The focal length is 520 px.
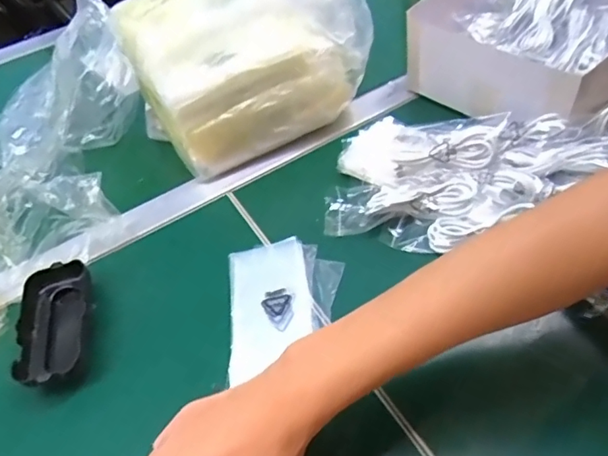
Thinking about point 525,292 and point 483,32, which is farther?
point 483,32

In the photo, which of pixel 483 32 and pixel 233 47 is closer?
pixel 233 47

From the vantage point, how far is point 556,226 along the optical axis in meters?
0.28

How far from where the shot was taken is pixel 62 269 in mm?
483

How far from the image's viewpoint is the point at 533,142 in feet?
1.48

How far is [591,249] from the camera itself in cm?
27.3

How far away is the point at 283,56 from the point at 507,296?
33.6 cm

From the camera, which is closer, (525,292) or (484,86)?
(525,292)

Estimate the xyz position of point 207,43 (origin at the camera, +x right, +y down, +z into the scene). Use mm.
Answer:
(-93, -181, 529)

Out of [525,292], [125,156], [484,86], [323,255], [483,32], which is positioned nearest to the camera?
[525,292]

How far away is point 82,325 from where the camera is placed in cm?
44.4

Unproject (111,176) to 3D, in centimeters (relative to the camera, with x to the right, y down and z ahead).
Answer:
(-22.6, -6.1, 65.2)

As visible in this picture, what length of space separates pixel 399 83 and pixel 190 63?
243mm

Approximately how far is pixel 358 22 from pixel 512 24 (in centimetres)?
18.1

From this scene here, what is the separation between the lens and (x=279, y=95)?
1.732 feet

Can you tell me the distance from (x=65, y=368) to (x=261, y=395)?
0.18 metres

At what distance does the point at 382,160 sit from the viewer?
50.3 cm

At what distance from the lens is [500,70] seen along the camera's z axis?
0.49m

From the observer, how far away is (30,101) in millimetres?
656

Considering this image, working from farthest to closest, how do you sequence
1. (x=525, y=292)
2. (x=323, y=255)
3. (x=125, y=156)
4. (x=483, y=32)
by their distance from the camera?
1. (x=125, y=156)
2. (x=483, y=32)
3. (x=323, y=255)
4. (x=525, y=292)

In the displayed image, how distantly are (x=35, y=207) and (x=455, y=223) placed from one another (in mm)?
363

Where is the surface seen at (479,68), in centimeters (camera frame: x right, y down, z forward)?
(17.7, -16.0, 50.9)

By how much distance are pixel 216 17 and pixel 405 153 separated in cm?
23.5
